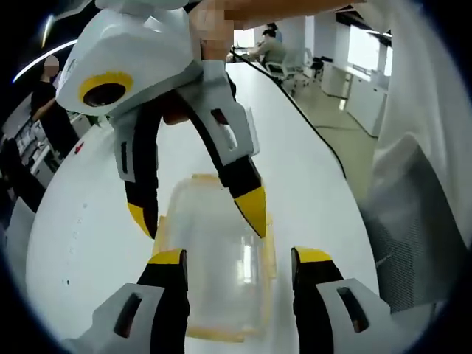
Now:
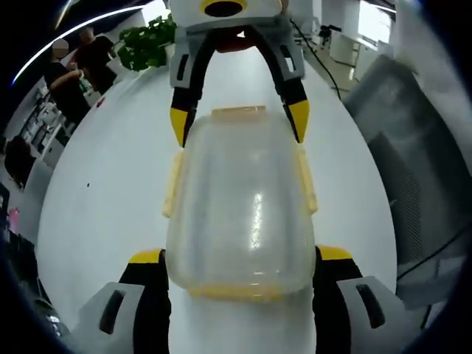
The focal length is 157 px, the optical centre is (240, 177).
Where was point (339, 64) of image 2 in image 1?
[331, 97]
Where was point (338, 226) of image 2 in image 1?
out of view
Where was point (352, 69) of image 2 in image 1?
[343, 101]
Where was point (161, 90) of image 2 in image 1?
hidden
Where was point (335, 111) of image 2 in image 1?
[350, 233]
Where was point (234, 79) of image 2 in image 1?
hidden
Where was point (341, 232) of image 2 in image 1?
out of view
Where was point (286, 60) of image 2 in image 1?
moved
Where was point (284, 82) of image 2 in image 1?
moved
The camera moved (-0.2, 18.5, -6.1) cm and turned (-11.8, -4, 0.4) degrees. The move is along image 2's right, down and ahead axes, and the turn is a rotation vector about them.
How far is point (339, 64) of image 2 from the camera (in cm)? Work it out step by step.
Match in image 1: (331, 97)
Lens distortion: too large to triangulate
Estimated depth ≈ 220.0 cm
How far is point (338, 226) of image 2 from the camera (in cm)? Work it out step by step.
Match in image 1: out of view, so can't triangulate
Estimated depth ≈ 15.9 cm
